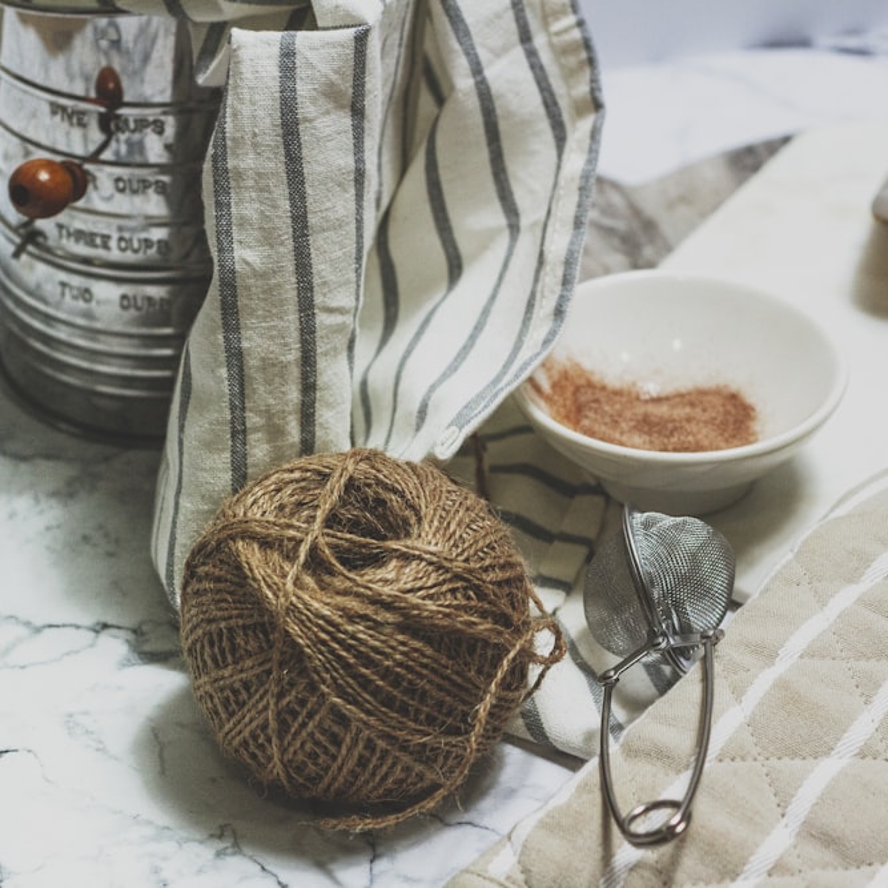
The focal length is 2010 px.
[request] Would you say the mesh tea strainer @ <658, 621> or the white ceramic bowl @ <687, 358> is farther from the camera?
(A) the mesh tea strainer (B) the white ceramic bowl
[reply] B
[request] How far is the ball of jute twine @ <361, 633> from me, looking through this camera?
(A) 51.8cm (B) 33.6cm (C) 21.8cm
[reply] A
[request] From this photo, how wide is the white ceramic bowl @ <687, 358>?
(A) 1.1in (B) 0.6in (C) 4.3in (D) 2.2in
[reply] C
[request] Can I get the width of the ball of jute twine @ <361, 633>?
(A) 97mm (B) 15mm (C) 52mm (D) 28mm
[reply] A
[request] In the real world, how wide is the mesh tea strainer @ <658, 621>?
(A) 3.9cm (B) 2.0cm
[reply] A
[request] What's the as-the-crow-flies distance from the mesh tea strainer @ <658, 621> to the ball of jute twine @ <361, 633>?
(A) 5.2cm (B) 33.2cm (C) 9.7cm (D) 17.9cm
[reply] C
